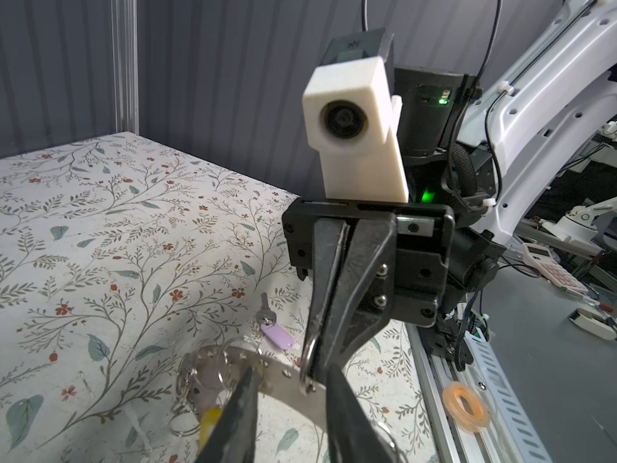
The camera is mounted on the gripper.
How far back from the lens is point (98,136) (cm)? 61.7 centimetres.
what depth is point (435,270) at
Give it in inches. 6.3 inches.
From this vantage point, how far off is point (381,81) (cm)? 10.7 centimetres.
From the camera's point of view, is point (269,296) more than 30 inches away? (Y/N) N.
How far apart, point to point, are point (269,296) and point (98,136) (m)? 0.620 metres.
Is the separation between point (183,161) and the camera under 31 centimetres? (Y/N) N.
